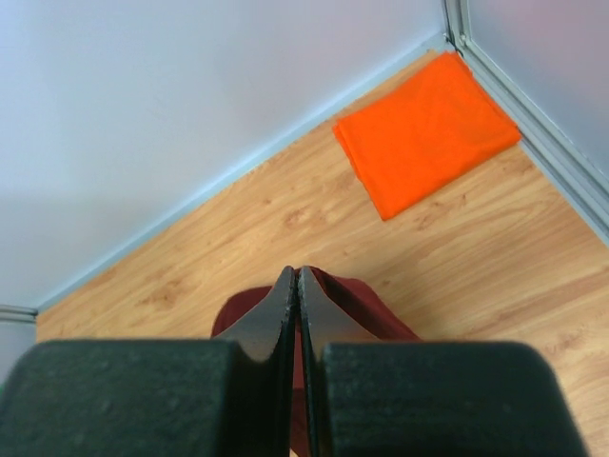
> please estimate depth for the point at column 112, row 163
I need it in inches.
Roughly 26.1 in.
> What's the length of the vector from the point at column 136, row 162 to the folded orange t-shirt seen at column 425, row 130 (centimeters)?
Roughly 51.2 cm.
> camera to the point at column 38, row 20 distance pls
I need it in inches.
Roughly 17.7 in.
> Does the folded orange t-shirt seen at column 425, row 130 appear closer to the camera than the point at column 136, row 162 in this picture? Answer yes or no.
Yes.
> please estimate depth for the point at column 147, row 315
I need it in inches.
Roughly 29.9 in.
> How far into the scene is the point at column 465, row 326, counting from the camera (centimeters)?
Roughly 48.7 cm.
